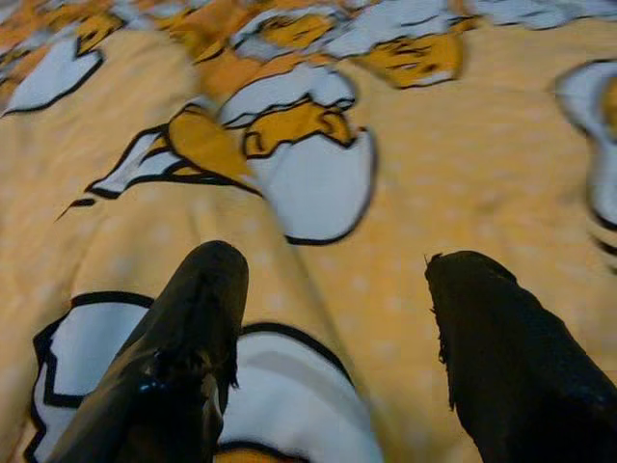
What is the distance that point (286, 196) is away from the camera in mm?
283

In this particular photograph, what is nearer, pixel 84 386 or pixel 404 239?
pixel 84 386

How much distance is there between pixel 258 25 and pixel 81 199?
42.0 centimetres

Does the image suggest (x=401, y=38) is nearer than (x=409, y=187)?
No

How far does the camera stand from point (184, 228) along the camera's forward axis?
0.227 m

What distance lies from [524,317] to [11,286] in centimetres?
28.0

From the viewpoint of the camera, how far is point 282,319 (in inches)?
7.69

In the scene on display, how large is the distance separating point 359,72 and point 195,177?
23.3 centimetres

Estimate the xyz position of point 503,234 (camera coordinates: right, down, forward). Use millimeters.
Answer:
(120, 4, 241)

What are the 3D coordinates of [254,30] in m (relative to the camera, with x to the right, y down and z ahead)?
(-0.079, -0.285, 0.559)

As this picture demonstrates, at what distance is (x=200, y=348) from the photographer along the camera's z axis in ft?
0.211

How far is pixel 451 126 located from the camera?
0.318m

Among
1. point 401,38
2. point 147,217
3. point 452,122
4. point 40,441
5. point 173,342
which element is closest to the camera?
point 173,342

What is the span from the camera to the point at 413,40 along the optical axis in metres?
0.441

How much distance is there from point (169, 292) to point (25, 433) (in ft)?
0.567

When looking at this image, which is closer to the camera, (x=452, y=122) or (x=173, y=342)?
(x=173, y=342)

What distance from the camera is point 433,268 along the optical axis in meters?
0.106

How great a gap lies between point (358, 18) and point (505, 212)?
387mm

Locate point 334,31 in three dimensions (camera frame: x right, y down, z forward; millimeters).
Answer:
(31, -255, 503)

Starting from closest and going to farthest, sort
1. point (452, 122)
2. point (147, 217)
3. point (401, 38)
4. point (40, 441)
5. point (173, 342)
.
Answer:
point (173, 342)
point (40, 441)
point (147, 217)
point (452, 122)
point (401, 38)

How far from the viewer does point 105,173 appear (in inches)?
11.07

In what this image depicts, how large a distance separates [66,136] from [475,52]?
402mm

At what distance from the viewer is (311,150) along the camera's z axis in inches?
12.50
